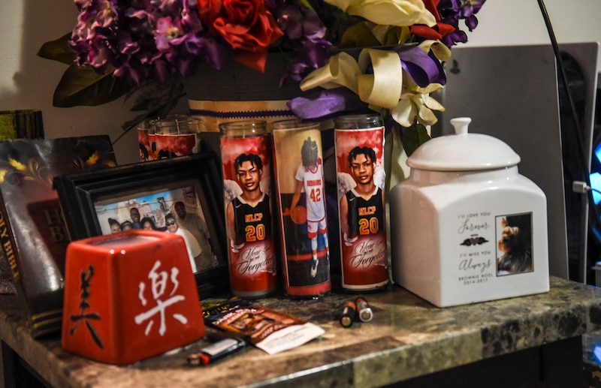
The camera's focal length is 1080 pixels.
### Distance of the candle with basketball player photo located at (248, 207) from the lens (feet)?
4.1 ft

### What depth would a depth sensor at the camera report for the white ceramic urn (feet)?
3.9 ft

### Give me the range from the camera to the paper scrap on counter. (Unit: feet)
3.8 ft

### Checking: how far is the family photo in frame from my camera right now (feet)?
4.1 ft

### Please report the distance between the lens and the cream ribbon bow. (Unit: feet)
4.1 ft

